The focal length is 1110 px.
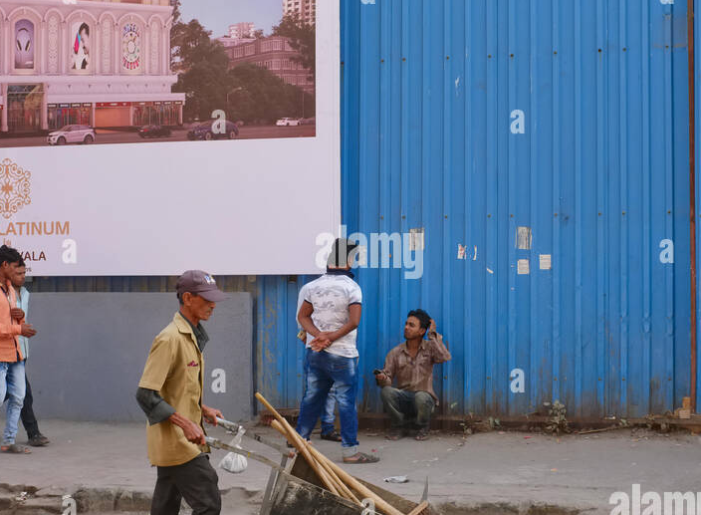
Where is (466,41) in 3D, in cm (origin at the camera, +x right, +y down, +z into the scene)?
(126, -233, 1204)

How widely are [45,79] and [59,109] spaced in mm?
393

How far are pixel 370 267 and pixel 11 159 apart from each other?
4361 mm

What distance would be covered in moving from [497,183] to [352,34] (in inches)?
91.9

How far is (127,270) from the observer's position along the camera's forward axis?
12.5m

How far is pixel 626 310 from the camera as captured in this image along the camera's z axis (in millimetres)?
11479

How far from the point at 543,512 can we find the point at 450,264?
159 inches

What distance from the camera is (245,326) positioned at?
39.6 feet

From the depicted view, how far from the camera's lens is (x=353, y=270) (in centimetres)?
1210

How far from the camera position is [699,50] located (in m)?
11.3

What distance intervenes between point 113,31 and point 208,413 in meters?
7.74

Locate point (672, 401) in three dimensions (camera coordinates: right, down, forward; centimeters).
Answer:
(333, 149, 1133)

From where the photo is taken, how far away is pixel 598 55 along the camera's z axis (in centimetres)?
1169

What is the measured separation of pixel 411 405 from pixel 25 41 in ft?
20.0

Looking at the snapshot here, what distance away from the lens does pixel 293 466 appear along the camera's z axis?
19.5 feet

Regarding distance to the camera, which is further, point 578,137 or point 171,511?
point 578,137

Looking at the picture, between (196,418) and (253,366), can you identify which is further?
(253,366)

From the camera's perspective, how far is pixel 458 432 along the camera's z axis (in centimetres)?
1163

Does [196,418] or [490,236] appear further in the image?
[490,236]

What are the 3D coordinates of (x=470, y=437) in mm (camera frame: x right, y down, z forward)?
(1237, 1857, 11325)

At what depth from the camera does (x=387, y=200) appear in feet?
39.8
